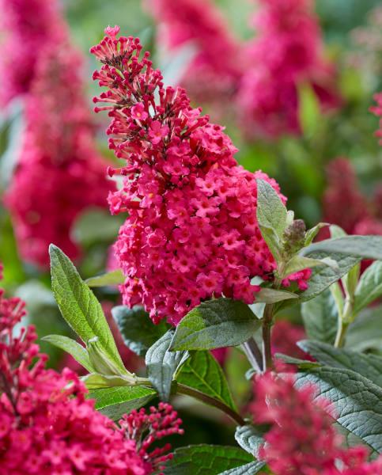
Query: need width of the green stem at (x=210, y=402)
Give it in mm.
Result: The green stem at (x=210, y=402) has a width of 4 mm.
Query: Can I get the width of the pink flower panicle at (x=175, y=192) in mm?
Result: Width-wise, the pink flower panicle at (x=175, y=192) comes in at 66 mm.
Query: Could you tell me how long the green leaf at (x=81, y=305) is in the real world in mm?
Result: The actual length of the green leaf at (x=81, y=305) is close to 63 mm.
